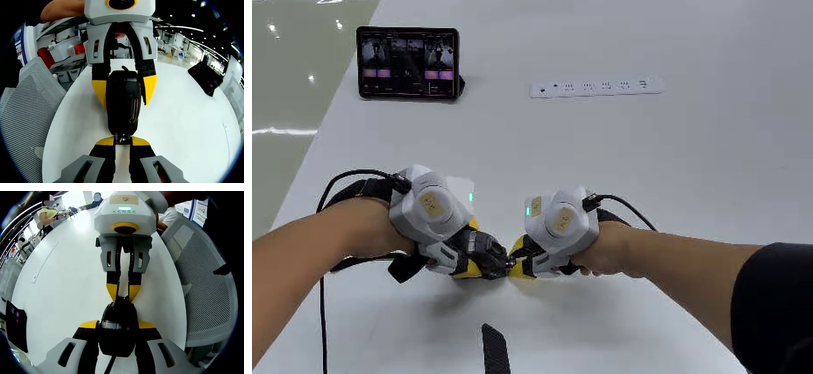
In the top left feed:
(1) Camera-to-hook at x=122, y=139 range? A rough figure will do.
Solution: around 11 cm
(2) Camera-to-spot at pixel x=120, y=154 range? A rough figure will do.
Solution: around 10 cm
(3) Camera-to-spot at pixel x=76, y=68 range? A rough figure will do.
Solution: around 115 cm
